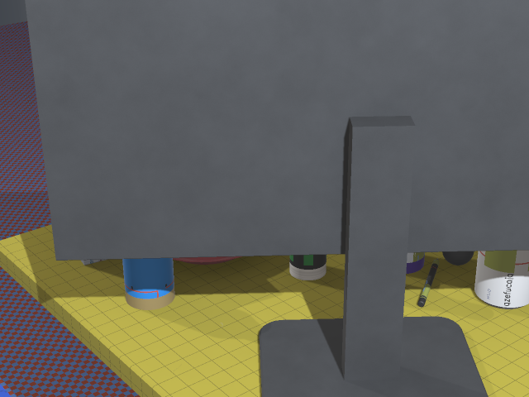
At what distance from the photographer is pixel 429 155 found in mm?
867

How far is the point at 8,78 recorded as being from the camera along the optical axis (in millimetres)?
4667

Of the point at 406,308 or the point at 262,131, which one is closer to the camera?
the point at 262,131

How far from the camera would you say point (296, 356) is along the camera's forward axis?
0.98 m

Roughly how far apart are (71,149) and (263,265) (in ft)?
1.26

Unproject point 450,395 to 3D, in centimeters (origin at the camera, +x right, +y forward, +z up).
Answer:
(18.0, 91.8, -19.1)

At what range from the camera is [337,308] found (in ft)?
3.55

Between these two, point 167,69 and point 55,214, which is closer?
point 167,69

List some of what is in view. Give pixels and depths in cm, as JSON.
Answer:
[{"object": "pen", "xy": [428, 283], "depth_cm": 111.4}]

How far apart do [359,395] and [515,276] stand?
25.1 cm

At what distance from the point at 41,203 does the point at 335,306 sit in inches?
97.09

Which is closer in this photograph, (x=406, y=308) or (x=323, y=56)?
(x=323, y=56)

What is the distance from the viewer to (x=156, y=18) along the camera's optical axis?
2.642 ft

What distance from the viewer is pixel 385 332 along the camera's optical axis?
0.92 m

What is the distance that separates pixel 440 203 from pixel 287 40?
21.6 centimetres

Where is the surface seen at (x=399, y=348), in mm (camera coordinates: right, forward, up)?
(132, 926, -147)

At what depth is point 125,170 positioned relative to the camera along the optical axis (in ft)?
2.84

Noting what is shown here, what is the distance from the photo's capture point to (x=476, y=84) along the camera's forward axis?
839 millimetres
